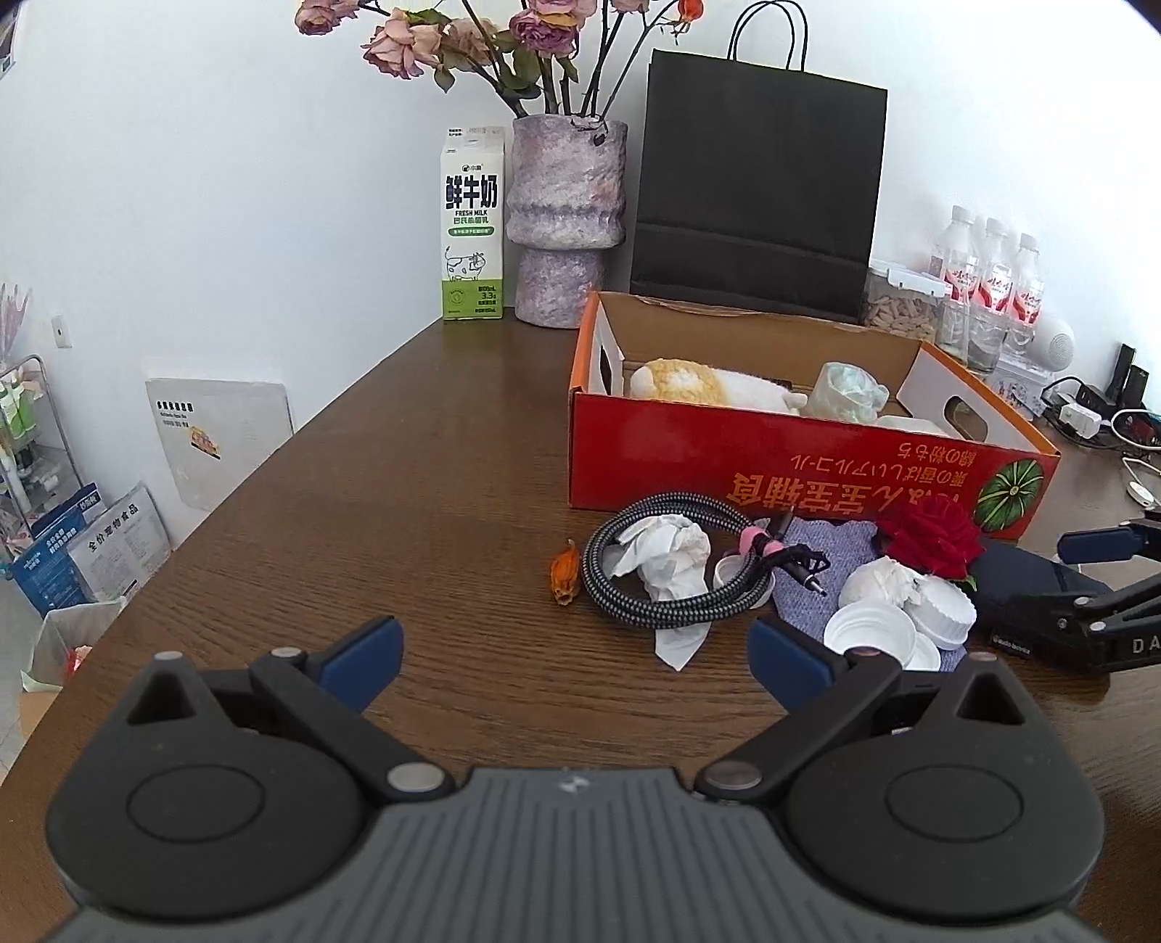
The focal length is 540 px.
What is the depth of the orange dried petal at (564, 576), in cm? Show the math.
Physical size ≈ 2.6 cm
Endpoints: (564, 550), (564, 604)
Size in the image = 604 - 550 = 54 px
Depth = focal length · physical size / size in the image = 540 · 2.6 / 54 = 26.0 cm
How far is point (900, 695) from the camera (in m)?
0.079
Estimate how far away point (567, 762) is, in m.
0.176
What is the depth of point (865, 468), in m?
0.270
